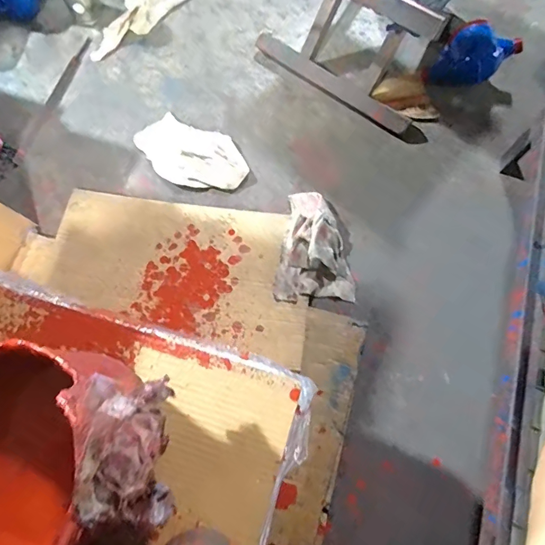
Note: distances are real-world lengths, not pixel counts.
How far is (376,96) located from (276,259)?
15.03 inches

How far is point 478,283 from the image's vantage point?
66.1 centimetres

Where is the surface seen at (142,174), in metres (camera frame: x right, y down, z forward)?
(-0.242, -0.183, 0.765)

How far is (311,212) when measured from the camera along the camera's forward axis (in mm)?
693

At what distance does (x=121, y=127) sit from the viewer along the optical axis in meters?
0.789

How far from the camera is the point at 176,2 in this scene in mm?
858

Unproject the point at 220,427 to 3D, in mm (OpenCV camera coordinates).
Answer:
(-52, 153, 405)

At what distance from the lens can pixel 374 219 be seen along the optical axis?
0.723 meters

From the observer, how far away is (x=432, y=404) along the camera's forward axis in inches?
24.53

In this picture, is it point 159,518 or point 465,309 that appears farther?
point 465,309

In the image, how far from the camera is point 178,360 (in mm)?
422

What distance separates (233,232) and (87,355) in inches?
13.74

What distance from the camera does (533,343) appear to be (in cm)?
51.9

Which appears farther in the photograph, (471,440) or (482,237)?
(482,237)

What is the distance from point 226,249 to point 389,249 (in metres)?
0.277

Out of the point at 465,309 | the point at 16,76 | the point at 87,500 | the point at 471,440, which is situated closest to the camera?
the point at 87,500

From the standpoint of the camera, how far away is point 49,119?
809mm

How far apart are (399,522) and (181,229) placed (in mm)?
565

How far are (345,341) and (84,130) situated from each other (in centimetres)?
63.8

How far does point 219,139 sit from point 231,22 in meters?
0.281

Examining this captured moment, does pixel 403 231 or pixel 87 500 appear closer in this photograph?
pixel 87 500

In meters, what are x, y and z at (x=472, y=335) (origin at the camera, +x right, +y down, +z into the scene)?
(0.312, 0.098, 0.639)

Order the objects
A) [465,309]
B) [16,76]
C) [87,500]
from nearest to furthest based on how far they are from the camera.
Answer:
[87,500] < [465,309] < [16,76]
